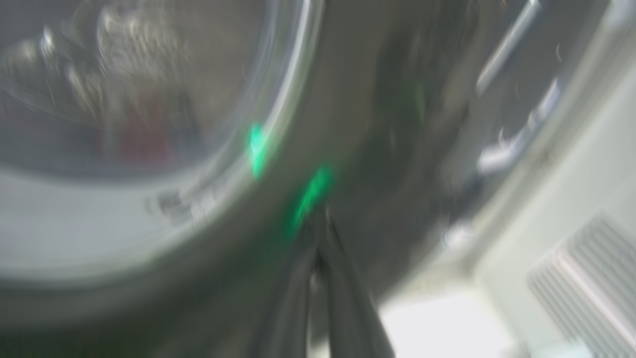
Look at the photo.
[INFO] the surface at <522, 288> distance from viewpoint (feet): 7
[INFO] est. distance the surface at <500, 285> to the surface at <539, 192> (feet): 4
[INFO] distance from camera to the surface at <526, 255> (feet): 7
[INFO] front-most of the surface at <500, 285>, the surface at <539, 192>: surface at <539, 192>
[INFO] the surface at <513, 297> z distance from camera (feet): 8
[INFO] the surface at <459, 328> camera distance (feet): 8
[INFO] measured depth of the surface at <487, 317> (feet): 8
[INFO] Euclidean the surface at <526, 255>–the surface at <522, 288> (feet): 1
